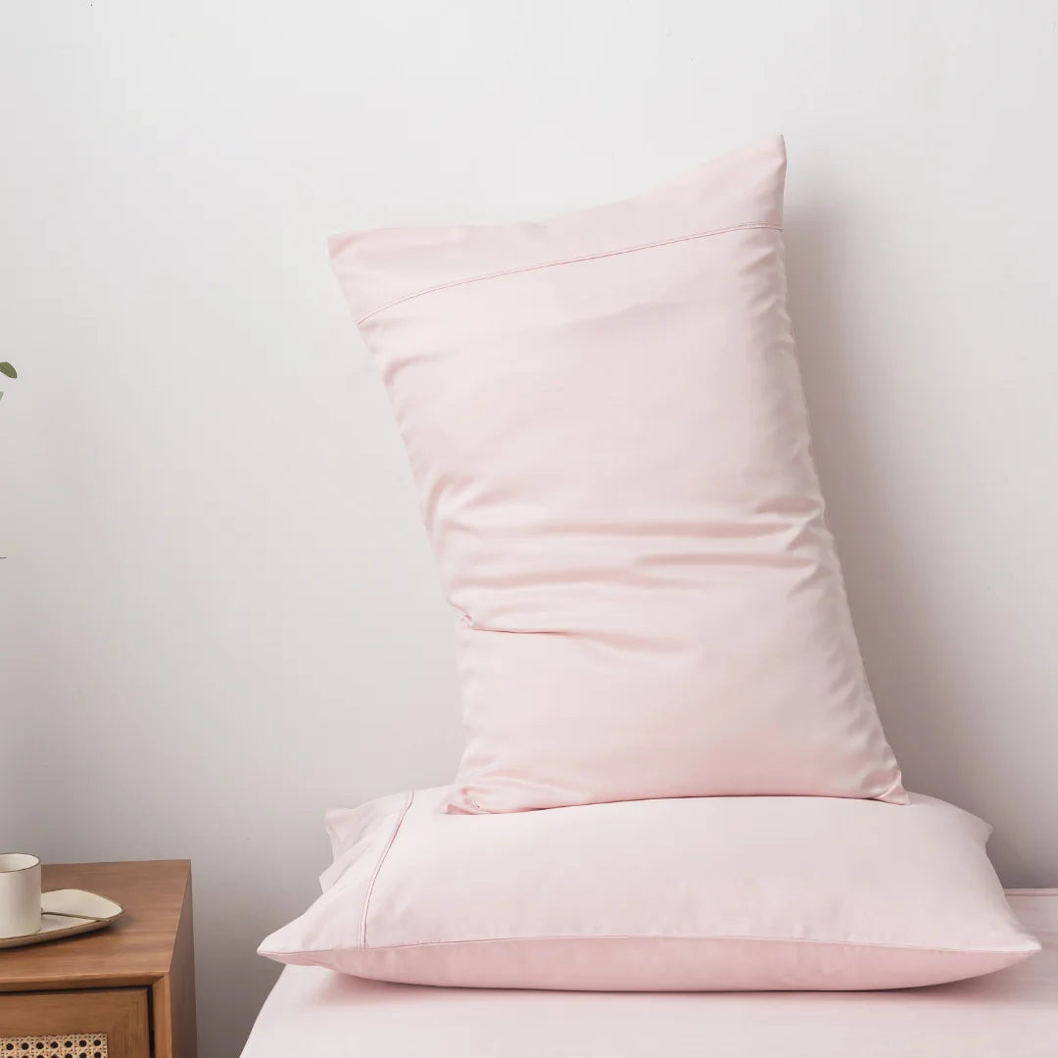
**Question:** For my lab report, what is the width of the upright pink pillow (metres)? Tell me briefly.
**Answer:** The upright pink pillow: about 0.40 meters.

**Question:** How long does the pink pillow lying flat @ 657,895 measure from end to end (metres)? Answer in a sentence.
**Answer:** My estimate is 0.68 meters.

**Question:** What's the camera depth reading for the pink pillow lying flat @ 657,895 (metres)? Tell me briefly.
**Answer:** Roughly 1.51 meters from the viewpoint.

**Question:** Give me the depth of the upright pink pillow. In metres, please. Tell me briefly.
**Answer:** Close to 1.72 meters.

